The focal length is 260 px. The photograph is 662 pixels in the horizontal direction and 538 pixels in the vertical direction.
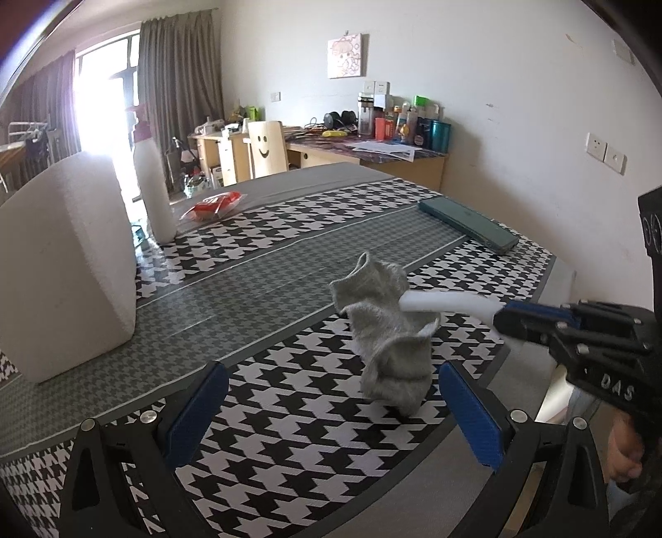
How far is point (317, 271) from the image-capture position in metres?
0.250

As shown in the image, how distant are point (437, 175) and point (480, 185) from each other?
208 millimetres

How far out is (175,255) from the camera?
0.271 meters

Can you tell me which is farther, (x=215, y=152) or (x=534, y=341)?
(x=215, y=152)

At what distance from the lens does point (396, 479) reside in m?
0.109

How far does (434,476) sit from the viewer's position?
108 mm

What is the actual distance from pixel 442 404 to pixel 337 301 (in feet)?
0.366

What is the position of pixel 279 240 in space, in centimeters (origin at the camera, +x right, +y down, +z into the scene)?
(-6.4, -5.8, 29.6)

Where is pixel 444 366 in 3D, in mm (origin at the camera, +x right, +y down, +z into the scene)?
(50, 34, 101)

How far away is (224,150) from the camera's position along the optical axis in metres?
1.610

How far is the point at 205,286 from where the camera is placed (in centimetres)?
22.9

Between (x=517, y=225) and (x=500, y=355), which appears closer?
(x=500, y=355)

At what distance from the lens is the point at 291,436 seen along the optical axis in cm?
13.0

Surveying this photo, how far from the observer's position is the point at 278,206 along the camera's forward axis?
1.225ft

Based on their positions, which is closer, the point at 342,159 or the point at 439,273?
the point at 439,273

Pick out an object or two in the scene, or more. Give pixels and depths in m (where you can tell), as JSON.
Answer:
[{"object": "red packet", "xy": [211, 207], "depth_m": 0.330}, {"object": "houndstooth tablecloth", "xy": [290, 447], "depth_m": 0.124}, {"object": "grey sock", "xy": [387, 331]}, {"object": "dark green flat case", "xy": [468, 224], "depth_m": 0.325}, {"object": "white spray bottle", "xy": [151, 182], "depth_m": 0.240}, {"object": "white foam box", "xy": [62, 265]}]

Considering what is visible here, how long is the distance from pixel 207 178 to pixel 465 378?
106.14 inches

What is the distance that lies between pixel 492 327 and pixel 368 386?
0.298 feet
